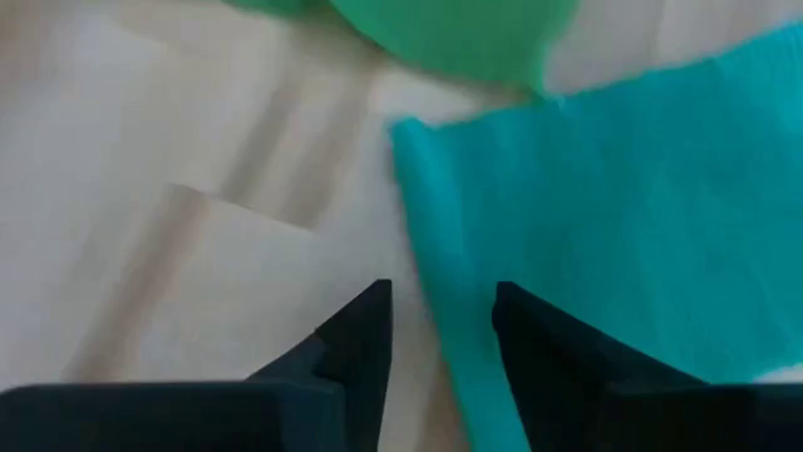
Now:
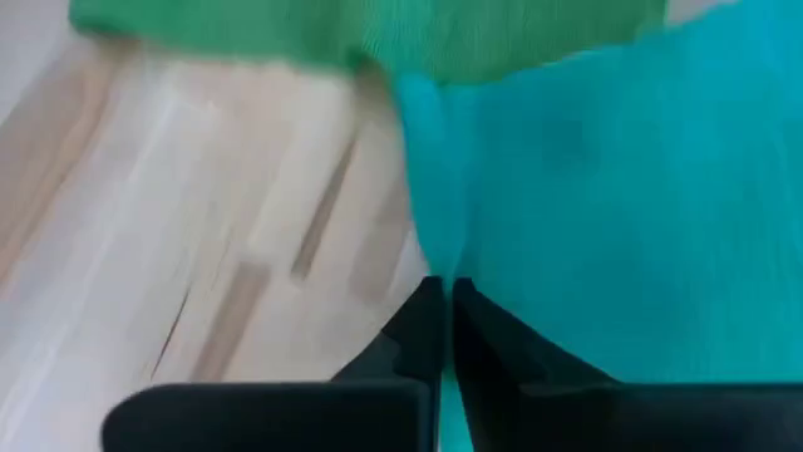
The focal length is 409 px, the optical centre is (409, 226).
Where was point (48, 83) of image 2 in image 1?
out of view
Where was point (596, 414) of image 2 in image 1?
on the gripper
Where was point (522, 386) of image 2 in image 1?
on the gripper
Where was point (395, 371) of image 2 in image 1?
on the gripper
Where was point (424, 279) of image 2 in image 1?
on the gripper
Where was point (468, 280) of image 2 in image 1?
on the gripper
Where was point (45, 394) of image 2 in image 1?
out of view
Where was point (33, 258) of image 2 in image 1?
out of view
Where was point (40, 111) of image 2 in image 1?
out of view
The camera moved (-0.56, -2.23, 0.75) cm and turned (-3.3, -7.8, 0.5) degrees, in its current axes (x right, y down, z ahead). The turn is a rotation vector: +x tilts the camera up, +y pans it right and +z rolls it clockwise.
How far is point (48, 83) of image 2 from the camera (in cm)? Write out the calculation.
Same point in image 1: out of view, so can't triangulate
Estimated depth ≈ 12.6 cm
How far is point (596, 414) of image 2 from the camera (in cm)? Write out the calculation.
Same point in image 1: it moves with the camera, so can't triangulate
Estimated depth ≈ 3.8 cm
